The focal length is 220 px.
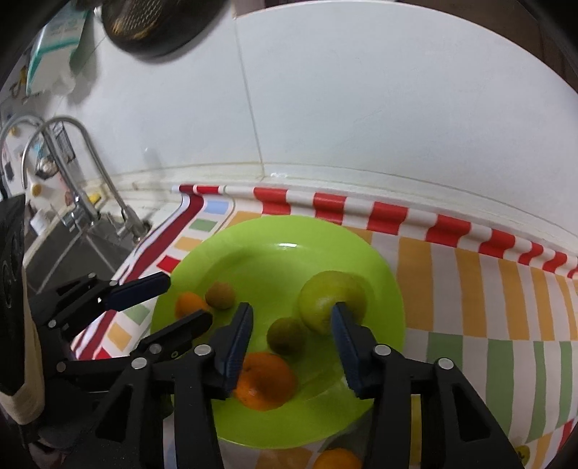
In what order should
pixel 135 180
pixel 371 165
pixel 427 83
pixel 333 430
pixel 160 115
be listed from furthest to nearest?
pixel 135 180 → pixel 160 115 → pixel 371 165 → pixel 427 83 → pixel 333 430

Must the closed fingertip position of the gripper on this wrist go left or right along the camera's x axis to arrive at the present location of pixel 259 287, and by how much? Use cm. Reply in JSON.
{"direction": "left", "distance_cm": 3.2}

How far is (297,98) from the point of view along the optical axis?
0.183 m

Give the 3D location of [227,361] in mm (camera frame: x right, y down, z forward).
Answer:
(-24, 42, 72)

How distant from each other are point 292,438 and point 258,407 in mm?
32

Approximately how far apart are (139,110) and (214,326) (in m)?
0.339

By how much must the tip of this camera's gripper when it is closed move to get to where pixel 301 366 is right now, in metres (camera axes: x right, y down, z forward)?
(0.005, 0.052, 0.020)

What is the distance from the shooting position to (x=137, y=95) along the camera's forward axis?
214 millimetres

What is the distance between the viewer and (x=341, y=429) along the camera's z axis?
10.2cm

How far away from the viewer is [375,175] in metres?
0.218

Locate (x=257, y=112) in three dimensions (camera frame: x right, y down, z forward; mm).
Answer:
(-39, -148, 207)

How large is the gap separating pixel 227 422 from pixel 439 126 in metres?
0.299

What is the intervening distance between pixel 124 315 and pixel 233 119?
257 millimetres

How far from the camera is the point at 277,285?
20.3 centimetres

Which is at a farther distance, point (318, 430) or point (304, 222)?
point (304, 222)

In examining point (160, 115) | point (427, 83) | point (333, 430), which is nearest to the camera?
point (333, 430)

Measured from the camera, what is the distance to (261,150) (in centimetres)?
24.4

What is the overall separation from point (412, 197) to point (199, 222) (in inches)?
10.79

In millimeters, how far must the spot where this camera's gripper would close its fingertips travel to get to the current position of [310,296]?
20

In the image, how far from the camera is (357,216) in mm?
237

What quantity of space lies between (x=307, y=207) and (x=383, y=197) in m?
0.086

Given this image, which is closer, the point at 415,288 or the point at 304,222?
the point at 415,288

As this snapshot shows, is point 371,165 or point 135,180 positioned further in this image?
point 135,180

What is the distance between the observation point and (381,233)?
0.779 feet

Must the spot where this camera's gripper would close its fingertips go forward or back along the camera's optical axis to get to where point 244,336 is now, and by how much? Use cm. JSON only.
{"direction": "back", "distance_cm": 3.4}

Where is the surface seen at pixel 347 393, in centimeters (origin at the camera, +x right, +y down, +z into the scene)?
(3.7, 9.8, 12.3)

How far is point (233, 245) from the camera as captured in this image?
0.232m
